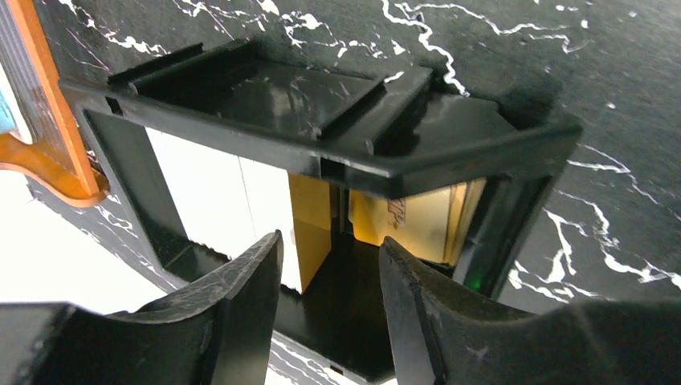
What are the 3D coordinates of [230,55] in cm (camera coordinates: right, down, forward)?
(-4.8, -6.4, 15.9)

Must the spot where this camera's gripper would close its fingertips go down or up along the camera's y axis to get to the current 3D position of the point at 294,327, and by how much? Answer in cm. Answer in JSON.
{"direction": "down", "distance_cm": 4.6}

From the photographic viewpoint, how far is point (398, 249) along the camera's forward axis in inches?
4.62

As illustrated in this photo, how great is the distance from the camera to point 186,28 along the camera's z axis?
19.1cm

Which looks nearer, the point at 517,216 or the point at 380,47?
the point at 517,216

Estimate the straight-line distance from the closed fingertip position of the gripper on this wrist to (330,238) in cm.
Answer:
4.7

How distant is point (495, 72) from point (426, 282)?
88mm

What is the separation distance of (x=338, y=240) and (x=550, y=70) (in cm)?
13.1

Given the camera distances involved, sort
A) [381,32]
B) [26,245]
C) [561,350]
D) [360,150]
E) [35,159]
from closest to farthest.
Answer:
[561,350] < [360,150] < [381,32] < [35,159] < [26,245]

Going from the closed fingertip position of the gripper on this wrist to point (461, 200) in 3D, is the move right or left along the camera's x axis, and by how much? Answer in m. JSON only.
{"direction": "right", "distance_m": 0.058}

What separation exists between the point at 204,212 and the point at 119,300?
1.419 feet

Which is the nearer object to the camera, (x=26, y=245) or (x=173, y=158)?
(x=173, y=158)

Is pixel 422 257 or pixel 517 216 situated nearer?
pixel 517 216

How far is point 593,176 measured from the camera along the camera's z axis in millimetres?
133

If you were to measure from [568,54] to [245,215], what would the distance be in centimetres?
14.4

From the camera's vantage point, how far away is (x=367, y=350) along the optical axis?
158mm

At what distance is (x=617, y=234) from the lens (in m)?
0.142

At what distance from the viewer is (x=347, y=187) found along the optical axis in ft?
0.295

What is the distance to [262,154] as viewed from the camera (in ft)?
0.331

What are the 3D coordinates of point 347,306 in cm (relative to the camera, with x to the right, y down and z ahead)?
(0.7, 5.6, 17.5)

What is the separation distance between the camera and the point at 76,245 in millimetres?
539

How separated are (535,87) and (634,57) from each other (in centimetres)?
2.8

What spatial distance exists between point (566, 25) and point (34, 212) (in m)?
0.720

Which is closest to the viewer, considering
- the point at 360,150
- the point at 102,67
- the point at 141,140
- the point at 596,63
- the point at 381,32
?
the point at 360,150

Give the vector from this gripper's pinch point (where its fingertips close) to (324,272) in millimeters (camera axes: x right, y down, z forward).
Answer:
(-3, 24, 41)

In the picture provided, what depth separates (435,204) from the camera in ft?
0.527

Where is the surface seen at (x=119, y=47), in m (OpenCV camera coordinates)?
(-0.144, -0.099, 0.229)
